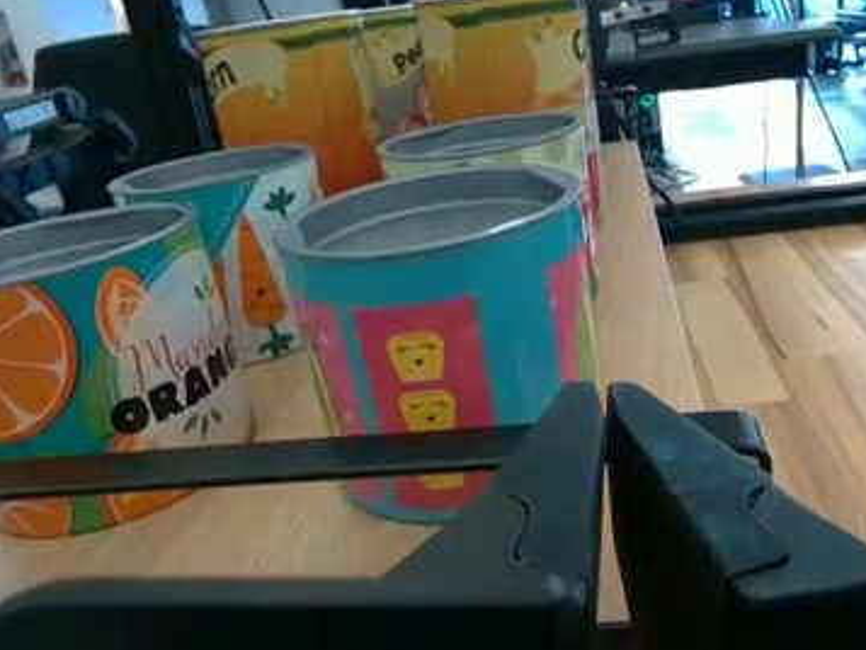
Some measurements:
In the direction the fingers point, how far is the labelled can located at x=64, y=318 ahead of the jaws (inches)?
About 2 in, forward only.
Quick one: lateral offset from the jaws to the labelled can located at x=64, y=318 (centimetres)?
Something like 11 cm to the left.
